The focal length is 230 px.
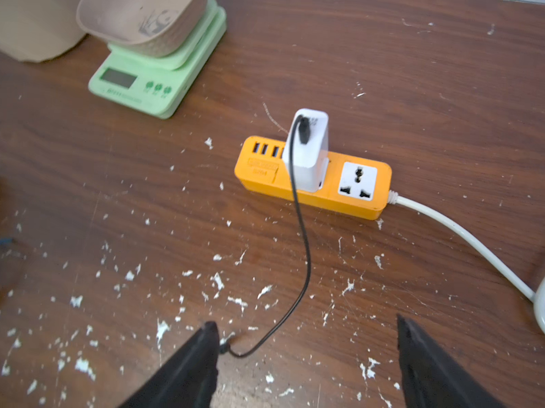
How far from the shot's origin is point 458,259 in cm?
20.1

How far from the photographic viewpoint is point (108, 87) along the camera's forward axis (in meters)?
0.36

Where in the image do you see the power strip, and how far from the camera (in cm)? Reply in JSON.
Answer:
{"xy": [335, 201], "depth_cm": 22.1}

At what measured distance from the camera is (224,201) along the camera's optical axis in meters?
0.28

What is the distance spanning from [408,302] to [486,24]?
1.191ft

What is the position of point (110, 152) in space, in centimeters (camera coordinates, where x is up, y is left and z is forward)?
(6.6, 21.9, 34.7)

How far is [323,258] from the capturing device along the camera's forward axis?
0.765 ft

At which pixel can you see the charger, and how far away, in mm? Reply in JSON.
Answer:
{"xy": [315, 159], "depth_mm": 184}

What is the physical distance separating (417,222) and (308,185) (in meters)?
0.12

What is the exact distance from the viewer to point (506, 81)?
0.24m

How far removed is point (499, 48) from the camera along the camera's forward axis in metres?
0.26

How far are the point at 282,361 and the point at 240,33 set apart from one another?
422mm

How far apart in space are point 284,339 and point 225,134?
0.783 feet

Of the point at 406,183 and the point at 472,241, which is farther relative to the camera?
the point at 406,183

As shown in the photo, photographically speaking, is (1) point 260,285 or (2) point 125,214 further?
(2) point 125,214

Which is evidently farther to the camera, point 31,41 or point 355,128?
point 31,41

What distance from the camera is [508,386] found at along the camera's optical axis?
6.47 inches

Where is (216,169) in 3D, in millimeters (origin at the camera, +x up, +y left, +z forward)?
(41, 67, 298)

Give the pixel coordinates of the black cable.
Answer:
(303,230)

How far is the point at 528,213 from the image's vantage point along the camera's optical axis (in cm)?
19.8
